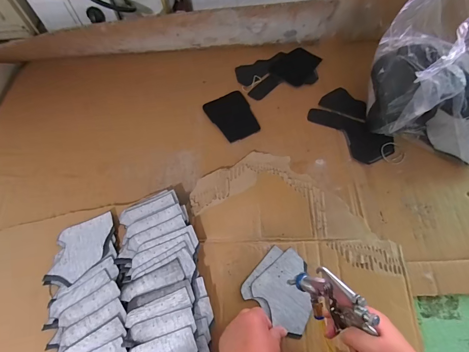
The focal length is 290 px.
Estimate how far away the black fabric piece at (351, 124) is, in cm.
63.9
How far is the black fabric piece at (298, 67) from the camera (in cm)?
73.9
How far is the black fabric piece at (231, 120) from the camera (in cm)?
66.6
